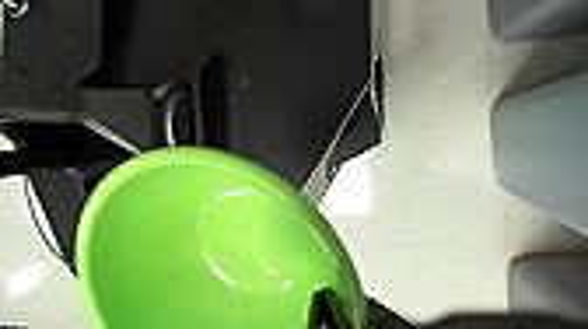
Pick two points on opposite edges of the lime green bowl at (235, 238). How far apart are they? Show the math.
Physical span ~ 11.8 cm
Edges: (78, 238), (337, 238)
Span in pixels = 337 - 78 = 259 px
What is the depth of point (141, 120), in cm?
36.2
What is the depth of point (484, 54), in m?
0.642
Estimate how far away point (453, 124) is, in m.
0.668
